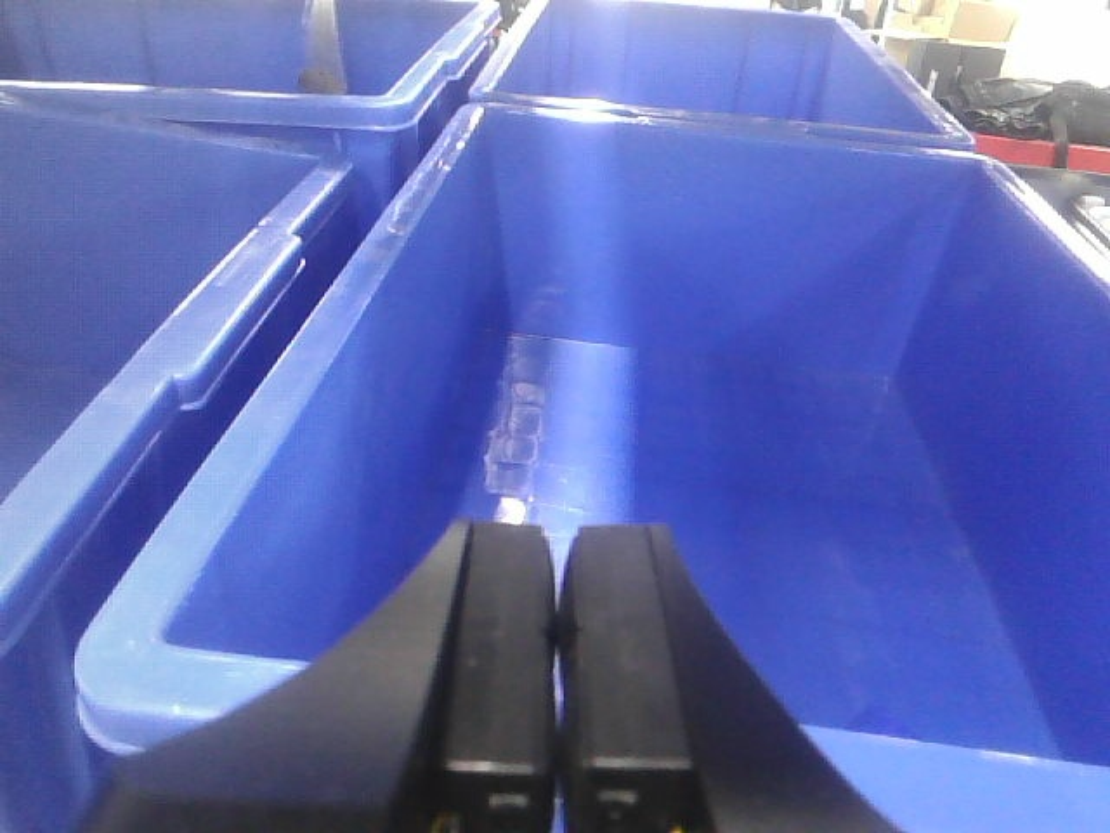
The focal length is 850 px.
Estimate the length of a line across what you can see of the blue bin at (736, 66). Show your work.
True size ~ 33.3 cm
Opposite edges: (503, 43), (917, 85)
Apparent size = sqrt((917 - 503)**2 + (85 - 43)**2) = 416 px
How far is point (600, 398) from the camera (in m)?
0.58
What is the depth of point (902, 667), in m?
0.41
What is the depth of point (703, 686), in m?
0.08
